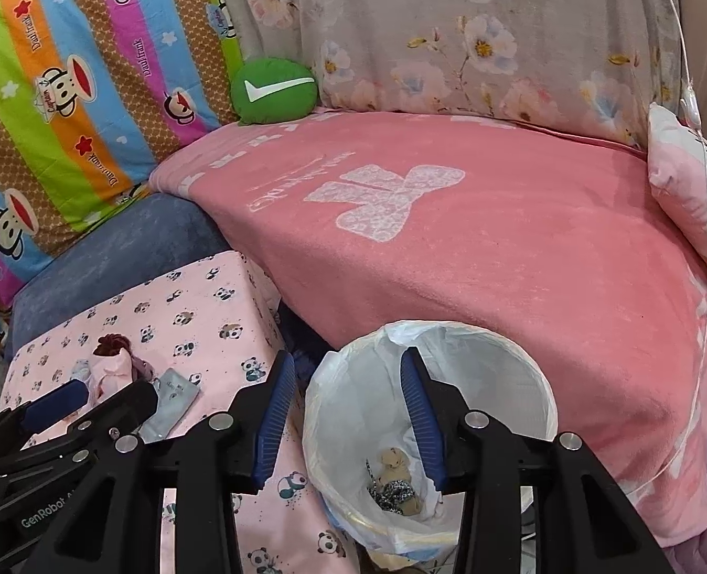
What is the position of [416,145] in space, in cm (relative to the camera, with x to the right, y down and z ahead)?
(14.6, -32.7, 69.4)

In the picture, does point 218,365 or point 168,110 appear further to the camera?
point 168,110

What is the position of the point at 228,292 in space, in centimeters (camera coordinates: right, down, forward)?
(-19.2, 0.8, 47.7)

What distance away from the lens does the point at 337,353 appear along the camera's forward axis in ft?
1.109

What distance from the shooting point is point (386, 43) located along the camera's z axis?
2.582ft

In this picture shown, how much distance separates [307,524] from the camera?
22.5cm

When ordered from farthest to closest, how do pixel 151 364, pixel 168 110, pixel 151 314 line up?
pixel 168 110
pixel 151 314
pixel 151 364

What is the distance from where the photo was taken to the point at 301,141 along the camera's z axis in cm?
84.4

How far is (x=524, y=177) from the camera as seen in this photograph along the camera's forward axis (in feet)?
1.700

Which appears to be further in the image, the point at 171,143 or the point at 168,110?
the point at 171,143

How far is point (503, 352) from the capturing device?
325 millimetres

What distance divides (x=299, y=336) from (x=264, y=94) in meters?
0.936

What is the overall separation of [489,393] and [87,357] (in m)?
0.622

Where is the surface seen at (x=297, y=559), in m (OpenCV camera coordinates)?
(-0.046, 0.231, 0.200)

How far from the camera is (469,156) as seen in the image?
60.8 cm

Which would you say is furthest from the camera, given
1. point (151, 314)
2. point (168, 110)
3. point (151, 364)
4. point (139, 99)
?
point (168, 110)

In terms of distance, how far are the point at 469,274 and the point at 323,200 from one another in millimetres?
292

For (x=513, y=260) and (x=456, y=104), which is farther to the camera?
(x=456, y=104)

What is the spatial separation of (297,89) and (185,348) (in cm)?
107.6

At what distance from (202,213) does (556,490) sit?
2.988 ft

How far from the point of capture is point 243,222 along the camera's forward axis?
61.0 centimetres

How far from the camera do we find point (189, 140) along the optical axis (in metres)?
1.016

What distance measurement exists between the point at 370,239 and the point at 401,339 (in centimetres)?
16.2
